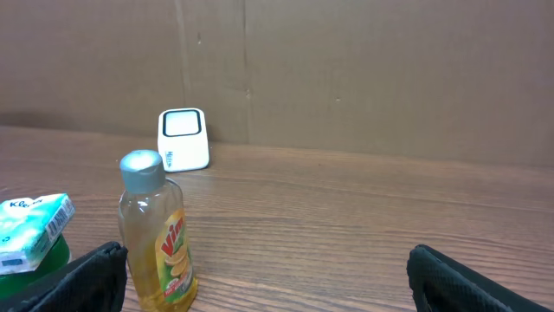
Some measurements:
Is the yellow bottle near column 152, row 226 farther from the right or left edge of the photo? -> right
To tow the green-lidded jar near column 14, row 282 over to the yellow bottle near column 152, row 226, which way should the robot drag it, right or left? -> right
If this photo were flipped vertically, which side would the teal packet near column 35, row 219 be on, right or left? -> left
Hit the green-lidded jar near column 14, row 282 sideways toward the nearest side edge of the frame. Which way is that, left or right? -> left
